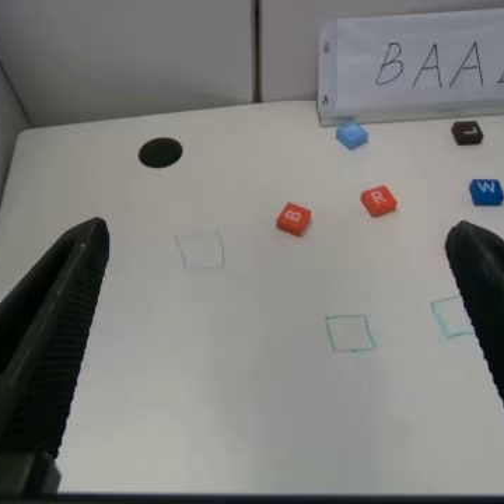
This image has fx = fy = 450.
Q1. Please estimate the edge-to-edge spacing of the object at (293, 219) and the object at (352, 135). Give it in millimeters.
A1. roughly 130 millimeters

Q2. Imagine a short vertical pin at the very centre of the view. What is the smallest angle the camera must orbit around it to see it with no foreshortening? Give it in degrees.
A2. roughly 55 deg

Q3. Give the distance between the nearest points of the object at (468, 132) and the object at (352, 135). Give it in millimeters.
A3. roughly 112 millimeters

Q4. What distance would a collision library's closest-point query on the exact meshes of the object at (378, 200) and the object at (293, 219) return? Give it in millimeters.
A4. roughly 66 millimeters

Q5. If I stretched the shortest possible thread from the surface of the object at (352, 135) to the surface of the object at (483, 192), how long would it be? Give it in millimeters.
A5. roughly 137 millimeters

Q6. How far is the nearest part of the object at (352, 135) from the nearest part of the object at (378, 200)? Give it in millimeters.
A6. roughly 84 millimeters

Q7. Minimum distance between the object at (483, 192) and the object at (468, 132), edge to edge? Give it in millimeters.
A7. roughly 77 millimeters

